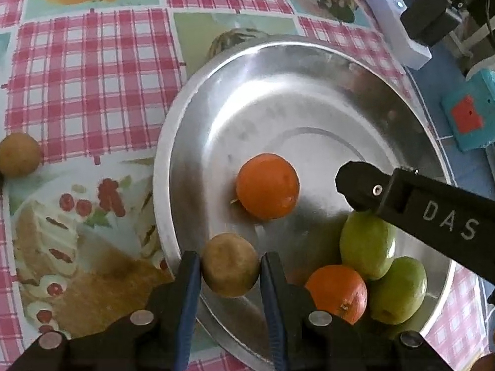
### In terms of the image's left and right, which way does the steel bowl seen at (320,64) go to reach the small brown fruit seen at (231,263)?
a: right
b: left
b: left

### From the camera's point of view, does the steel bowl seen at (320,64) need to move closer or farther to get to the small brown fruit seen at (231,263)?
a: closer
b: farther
a: closer

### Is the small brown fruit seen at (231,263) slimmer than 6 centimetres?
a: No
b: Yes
b: Yes

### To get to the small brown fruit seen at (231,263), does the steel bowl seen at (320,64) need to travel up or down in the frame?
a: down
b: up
a: down

